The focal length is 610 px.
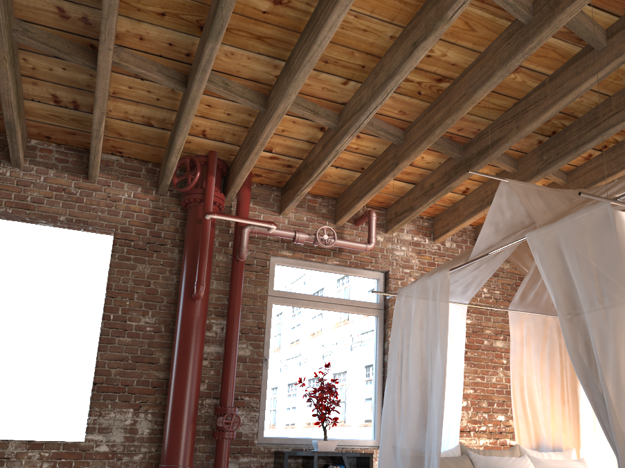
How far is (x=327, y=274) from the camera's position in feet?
20.4

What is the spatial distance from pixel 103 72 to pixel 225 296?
2310 mm

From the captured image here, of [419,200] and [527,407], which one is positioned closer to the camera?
[527,407]

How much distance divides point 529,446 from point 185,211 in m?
3.70

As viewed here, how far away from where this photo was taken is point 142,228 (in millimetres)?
5605

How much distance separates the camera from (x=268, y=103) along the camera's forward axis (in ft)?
15.3

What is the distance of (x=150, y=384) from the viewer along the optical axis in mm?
5228

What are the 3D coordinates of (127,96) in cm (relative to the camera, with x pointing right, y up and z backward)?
(-140, 104, -483)

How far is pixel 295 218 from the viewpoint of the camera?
20.2 feet

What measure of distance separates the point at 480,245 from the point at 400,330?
0.90m

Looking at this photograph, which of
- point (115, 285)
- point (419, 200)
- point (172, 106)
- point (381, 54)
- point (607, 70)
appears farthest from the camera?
point (419, 200)

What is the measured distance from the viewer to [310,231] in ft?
20.3

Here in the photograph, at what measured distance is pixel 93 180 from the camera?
5539 mm

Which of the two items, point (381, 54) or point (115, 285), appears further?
point (115, 285)

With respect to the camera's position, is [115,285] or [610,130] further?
[115,285]

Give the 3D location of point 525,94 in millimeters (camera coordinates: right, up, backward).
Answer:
(1594, 1047, -4558)

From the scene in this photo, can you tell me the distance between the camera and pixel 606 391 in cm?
270

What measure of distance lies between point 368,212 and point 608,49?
277 centimetres

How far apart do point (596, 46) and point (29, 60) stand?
150 inches

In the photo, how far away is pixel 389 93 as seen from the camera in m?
4.17

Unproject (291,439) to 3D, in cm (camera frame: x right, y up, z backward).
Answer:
(-19, -190, -556)

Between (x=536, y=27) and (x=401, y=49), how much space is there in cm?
84

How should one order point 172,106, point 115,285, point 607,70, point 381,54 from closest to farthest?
point 607,70 < point 381,54 < point 172,106 < point 115,285
